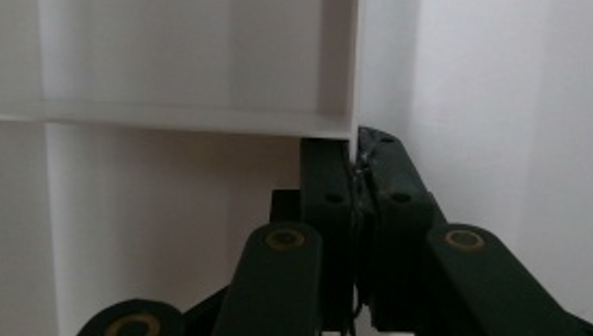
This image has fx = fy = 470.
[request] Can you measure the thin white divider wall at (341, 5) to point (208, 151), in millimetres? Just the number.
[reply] 67
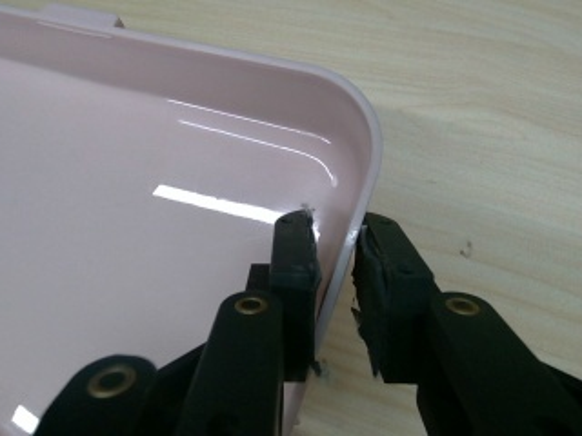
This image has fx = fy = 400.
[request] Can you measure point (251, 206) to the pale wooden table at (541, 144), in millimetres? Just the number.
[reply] 140
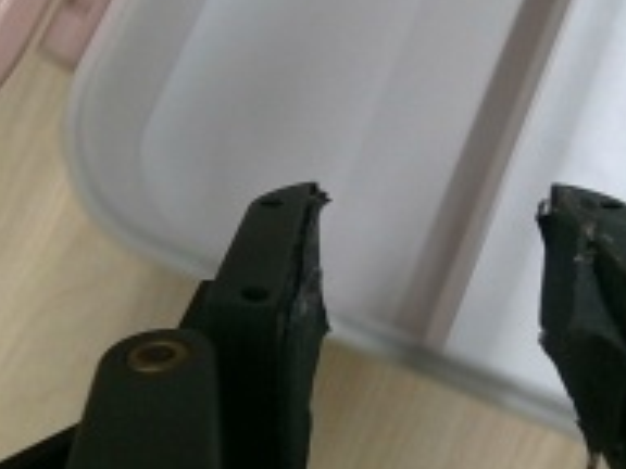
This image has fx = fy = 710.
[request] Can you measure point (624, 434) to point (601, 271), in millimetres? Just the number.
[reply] 20
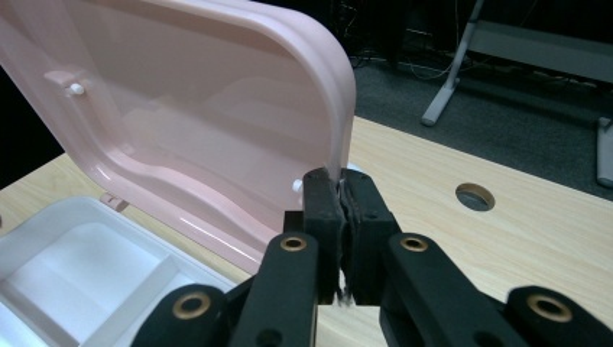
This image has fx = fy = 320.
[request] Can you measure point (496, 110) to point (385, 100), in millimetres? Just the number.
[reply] 583
